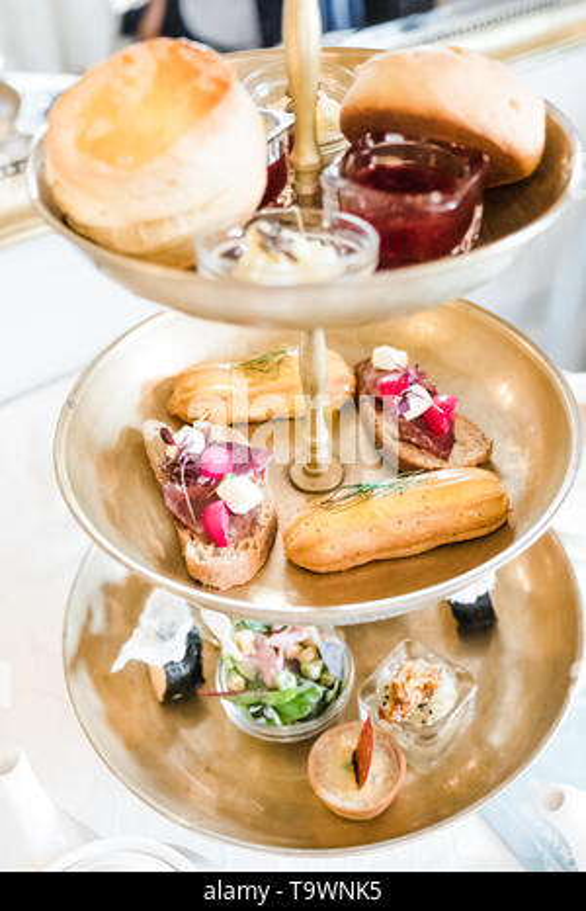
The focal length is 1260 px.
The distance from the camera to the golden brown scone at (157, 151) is 15.6 inches.
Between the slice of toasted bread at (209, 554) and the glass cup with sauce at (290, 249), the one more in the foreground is the glass cup with sauce.
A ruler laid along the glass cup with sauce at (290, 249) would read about 2.3 inches.
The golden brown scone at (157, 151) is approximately 2.8 inches in width.
